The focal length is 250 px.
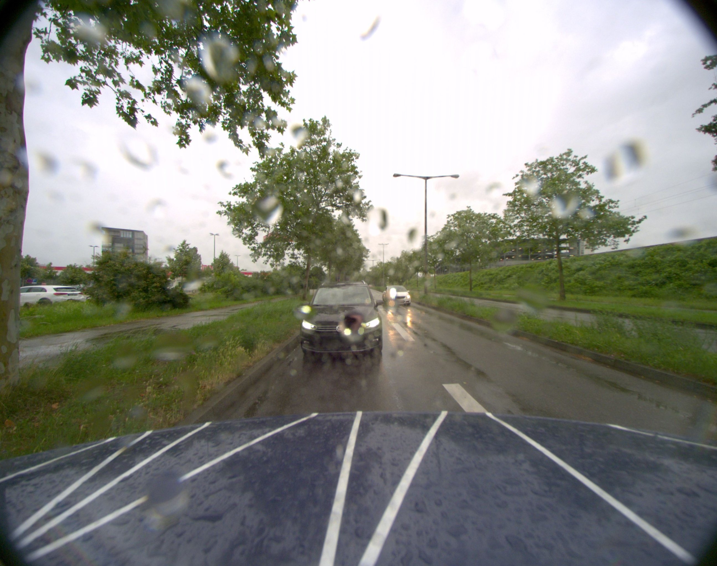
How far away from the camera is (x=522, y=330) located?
6.98 metres

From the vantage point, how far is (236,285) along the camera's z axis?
22.1m

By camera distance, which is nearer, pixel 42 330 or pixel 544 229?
pixel 42 330

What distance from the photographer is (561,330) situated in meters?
6.88

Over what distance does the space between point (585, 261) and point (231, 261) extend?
4829cm

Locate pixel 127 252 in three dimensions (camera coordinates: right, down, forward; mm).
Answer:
(-12576, -1790, 13597)

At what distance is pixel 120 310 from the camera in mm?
11878

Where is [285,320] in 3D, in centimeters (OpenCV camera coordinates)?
(-310, 143, 1045)

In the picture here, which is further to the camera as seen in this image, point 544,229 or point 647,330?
point 544,229

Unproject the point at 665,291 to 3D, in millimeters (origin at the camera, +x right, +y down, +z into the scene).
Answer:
(25317, 509, 20874)

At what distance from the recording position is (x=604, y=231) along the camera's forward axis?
1708cm

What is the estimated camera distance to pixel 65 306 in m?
12.8

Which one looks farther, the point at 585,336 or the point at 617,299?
the point at 617,299

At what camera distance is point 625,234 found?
15.0 metres

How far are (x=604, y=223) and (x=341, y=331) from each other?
71.0 feet

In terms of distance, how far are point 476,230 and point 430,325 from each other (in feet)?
79.9

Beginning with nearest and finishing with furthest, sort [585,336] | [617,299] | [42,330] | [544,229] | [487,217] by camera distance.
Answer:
[585,336]
[42,330]
[544,229]
[617,299]
[487,217]

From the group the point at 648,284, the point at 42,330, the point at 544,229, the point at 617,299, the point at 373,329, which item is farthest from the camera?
the point at 648,284

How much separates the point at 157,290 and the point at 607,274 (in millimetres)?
41285

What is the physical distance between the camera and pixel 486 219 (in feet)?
96.5

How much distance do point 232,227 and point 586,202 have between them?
20.6 metres

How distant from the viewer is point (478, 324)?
9.21 meters

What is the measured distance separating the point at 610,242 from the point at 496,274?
39.3m
